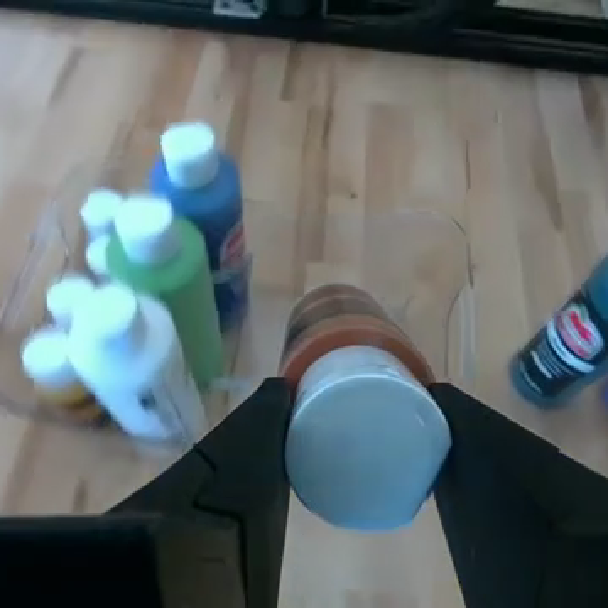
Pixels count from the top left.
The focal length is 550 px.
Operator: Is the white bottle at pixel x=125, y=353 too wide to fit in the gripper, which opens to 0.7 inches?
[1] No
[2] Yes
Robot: 2
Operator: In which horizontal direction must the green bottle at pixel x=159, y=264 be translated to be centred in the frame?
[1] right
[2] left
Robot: 1
